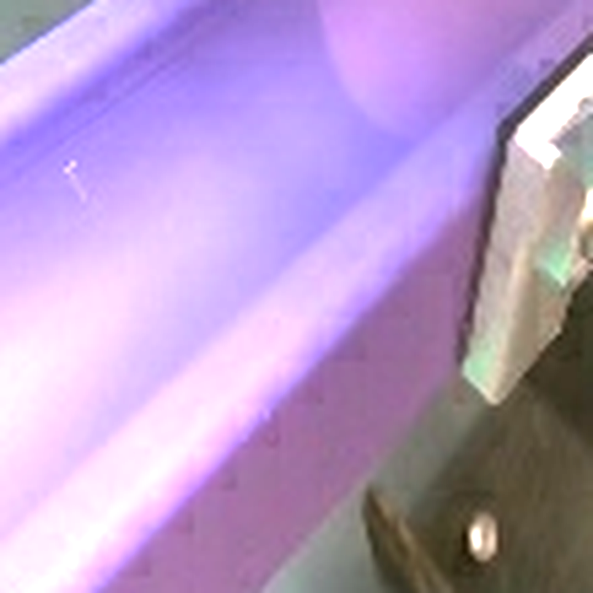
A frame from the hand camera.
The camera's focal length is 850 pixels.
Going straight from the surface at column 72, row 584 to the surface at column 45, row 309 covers 3.1 centimeters.
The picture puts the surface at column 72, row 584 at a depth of 9.4 centimeters.
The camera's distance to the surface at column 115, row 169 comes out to 12.7 centimeters.
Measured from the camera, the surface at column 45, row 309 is 11.3 centimeters away.
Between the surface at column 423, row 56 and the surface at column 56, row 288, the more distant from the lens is the surface at column 423, row 56.
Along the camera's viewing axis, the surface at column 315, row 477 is 12.4 centimeters out.
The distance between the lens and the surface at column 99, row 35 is 13.5 centimeters.
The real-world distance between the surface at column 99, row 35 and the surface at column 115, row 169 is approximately 1.9 centimeters.
